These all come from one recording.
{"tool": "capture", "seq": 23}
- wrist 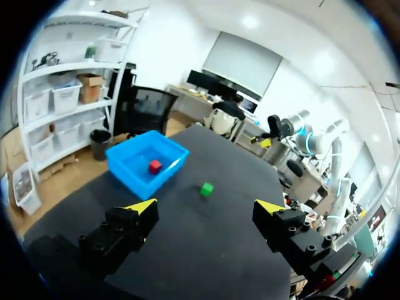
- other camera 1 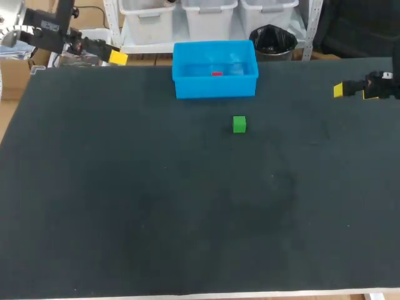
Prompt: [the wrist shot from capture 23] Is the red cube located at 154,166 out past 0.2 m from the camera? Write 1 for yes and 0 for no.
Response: 1

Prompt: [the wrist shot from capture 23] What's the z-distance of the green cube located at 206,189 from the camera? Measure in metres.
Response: Estimated at 0.41 m.

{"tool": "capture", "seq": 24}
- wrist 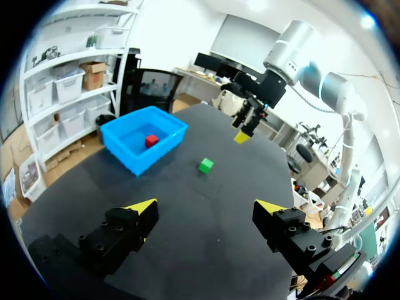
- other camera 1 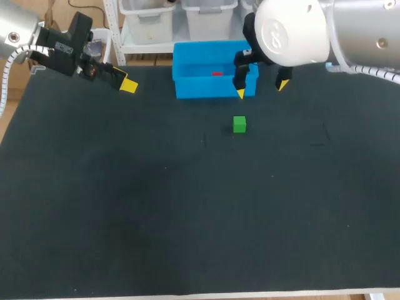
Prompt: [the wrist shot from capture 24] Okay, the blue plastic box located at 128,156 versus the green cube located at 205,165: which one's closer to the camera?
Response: The blue plastic box is in front.

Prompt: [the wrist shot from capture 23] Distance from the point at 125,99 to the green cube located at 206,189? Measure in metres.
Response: Around 1.45 m, point to point.

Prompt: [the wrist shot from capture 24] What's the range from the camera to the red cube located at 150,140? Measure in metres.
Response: Its depth is about 0.36 m.

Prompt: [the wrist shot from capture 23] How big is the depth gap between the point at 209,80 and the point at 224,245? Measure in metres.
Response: It's 2.49 m farther away.

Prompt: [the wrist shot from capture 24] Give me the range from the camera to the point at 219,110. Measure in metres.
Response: Around 0.90 m.

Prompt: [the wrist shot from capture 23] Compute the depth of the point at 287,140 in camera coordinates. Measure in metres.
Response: Roughly 2.38 m from the viewpoint.

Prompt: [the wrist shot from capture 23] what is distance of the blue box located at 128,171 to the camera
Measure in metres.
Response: The blue box located at 128,171 sits about 0.27 m away.

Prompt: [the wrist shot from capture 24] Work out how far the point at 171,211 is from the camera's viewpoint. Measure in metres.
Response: Close to 0.26 m.

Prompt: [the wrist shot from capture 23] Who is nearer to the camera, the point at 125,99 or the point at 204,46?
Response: The point at 125,99 sits closer.

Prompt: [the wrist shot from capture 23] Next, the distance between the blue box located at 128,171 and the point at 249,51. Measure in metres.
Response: ~3.64 m

